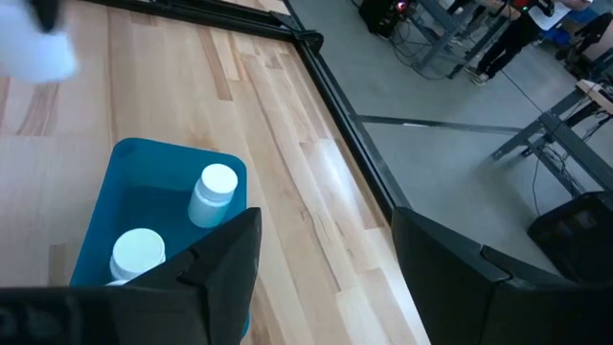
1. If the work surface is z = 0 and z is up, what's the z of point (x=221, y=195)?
2.7 inches.
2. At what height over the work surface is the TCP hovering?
9.5 inches.
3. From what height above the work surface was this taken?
12.7 inches.
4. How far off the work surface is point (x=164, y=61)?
0.0 inches.
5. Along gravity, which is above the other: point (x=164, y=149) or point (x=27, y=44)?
Point (x=27, y=44).
